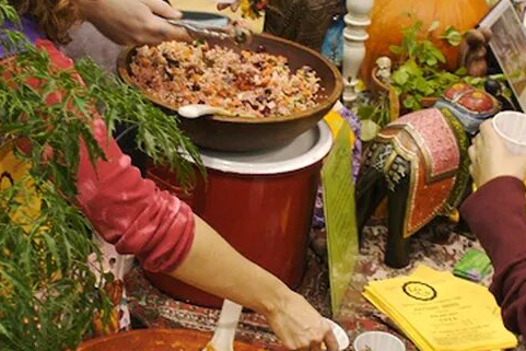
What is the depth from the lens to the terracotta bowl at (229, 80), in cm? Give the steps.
Edges: (131, 85), (337, 68)
Actual span across the view ≈ 33.9 cm
Span in the image = √((337 − 131)² + (85 − 68)²) = 207 px
Focal length ≈ 1050 px
Distance = focal length × actual span ÷ span in the image = 1050 × 33.9 ÷ 207 = 172.0 cm
